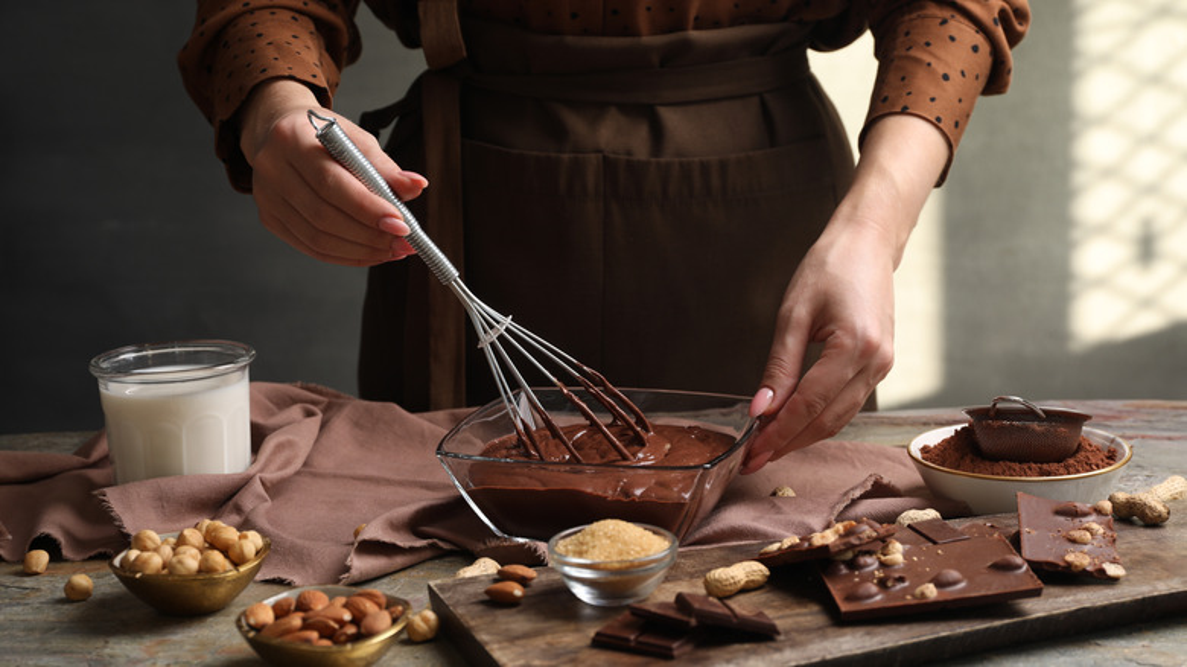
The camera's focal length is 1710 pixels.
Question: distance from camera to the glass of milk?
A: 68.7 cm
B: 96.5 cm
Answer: B: 96.5 cm

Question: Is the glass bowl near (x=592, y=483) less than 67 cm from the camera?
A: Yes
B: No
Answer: B: No

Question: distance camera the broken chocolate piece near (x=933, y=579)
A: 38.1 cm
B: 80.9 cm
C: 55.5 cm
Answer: B: 80.9 cm

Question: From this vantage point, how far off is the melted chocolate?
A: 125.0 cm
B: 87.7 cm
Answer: B: 87.7 cm

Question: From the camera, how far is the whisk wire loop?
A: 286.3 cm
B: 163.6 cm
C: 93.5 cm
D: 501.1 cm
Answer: C: 93.5 cm

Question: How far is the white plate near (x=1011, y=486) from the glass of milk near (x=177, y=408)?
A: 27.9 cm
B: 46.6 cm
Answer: B: 46.6 cm

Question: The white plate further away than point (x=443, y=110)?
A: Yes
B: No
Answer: B: No

